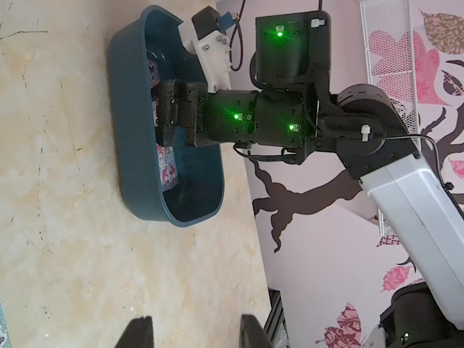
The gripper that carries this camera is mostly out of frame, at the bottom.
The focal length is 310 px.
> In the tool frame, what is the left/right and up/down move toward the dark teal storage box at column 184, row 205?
0.006 metres to the left, 0.170 metres down
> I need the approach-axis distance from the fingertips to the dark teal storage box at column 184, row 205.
0.308 metres
